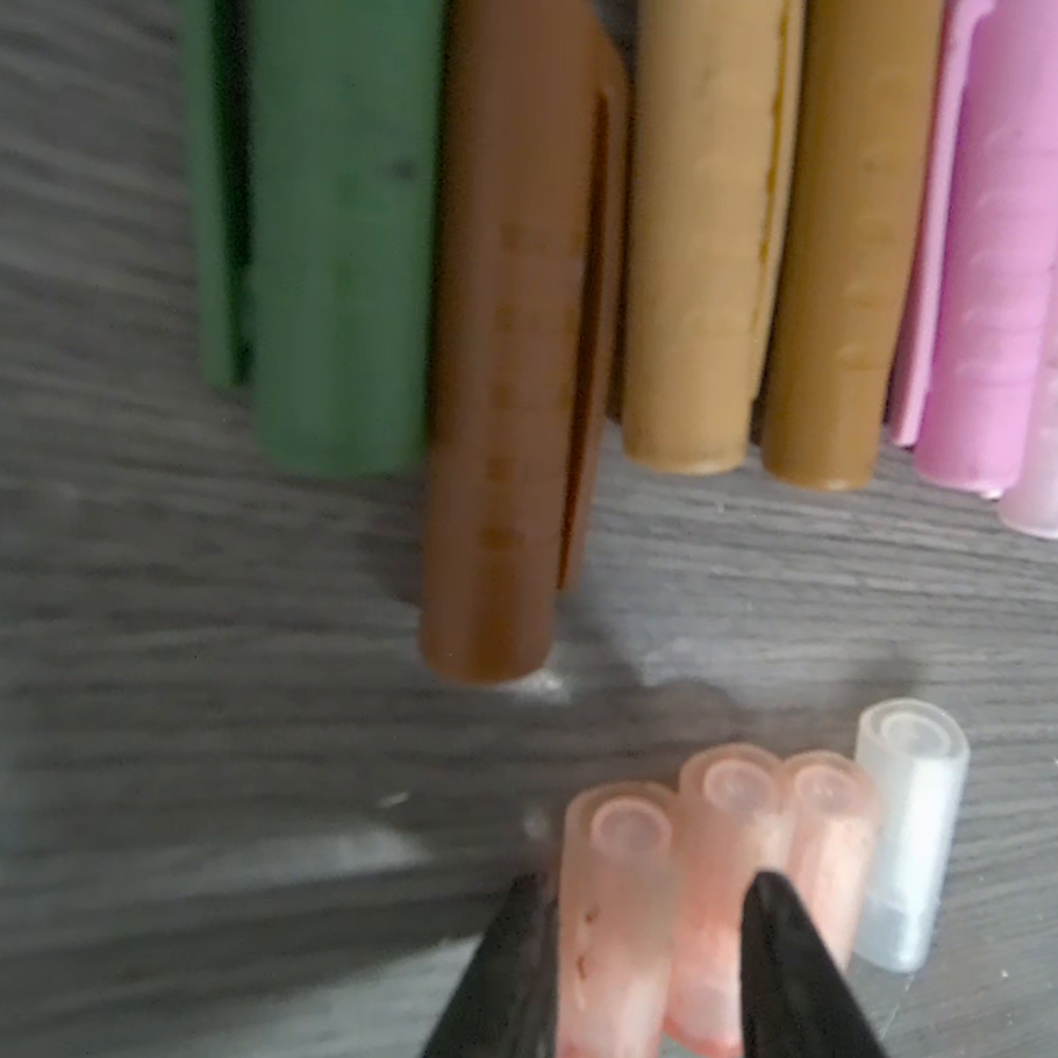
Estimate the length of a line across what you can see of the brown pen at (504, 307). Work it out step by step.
True span ~ 1.7 cm
Opposite edges: (434, 304), (617, 313)
Span in pixels = sqrt((617 - 434)**2 + (313 - 304)**2) = 183 px
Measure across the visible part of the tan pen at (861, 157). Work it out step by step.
True span ~ 1.3 cm
Opposite edges: (797, 150), (924, 164)
Span in pixels = sqrt((924 - 797)**2 + (164 - 150)**2) = 128 px
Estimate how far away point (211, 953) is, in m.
0.082
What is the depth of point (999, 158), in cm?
8.7
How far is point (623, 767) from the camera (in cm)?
10.1
